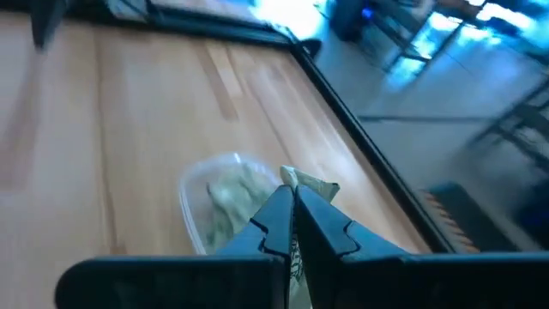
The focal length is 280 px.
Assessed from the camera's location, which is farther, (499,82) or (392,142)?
(499,82)

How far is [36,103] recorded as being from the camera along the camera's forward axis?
0.946 feet

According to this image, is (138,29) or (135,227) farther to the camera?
(138,29)

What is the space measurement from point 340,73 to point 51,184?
269.7 centimetres

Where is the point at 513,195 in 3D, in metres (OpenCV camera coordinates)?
(1.967, 0.343, 2.257)

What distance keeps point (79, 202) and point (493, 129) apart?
3.483 m

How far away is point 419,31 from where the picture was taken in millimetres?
3151

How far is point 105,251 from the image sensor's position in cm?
22.2

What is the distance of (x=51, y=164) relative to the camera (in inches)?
9.92

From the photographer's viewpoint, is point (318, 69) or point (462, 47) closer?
point (318, 69)

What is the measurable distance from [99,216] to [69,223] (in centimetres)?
2.1

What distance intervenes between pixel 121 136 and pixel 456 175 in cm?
246.0

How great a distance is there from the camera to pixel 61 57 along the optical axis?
0.344 metres

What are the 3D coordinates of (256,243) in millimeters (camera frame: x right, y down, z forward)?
(-4, 20, 63)

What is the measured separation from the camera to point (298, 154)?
383 millimetres

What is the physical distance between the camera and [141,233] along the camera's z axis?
241 mm

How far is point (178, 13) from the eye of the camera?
48.3cm
